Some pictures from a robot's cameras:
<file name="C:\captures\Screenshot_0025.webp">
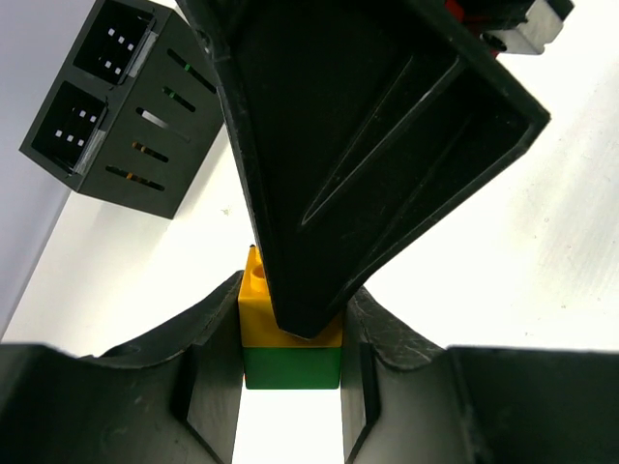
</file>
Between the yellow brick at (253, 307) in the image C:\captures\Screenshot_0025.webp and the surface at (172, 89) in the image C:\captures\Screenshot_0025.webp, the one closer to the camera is the yellow brick at (253, 307) in the image C:\captures\Screenshot_0025.webp.
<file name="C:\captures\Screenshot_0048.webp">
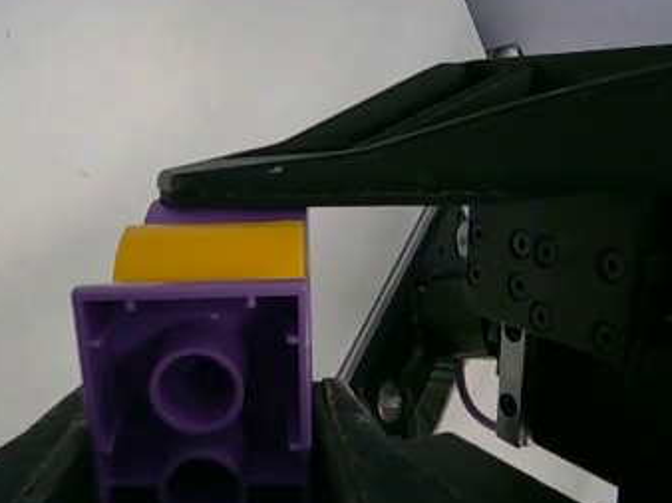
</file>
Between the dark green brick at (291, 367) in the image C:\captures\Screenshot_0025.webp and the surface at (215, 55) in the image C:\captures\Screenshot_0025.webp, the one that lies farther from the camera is the dark green brick at (291, 367) in the image C:\captures\Screenshot_0025.webp.
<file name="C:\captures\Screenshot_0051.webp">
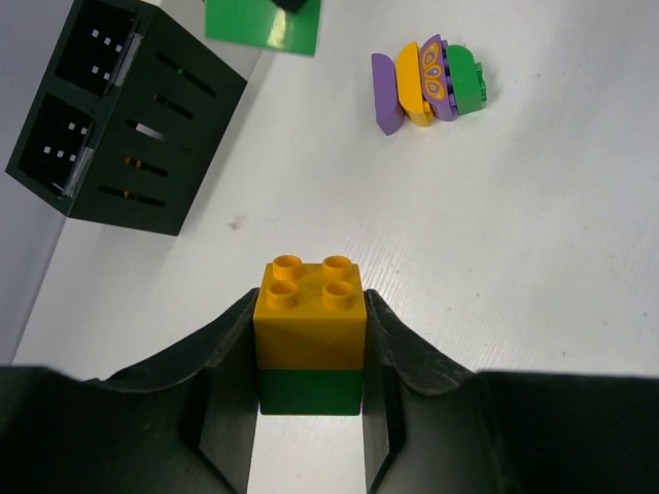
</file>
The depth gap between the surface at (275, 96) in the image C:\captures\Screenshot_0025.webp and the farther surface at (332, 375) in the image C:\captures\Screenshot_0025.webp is 5.3 cm.
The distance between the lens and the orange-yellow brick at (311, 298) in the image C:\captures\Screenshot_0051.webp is 11.6 cm.
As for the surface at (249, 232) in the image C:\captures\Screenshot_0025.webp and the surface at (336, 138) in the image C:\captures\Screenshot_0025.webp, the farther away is the surface at (249, 232) in the image C:\captures\Screenshot_0025.webp.
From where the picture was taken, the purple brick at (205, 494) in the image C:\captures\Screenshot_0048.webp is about 11.6 cm away.
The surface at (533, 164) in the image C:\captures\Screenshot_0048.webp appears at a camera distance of 13.3 cm.
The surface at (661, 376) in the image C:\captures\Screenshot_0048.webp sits 15.8 cm from the camera.
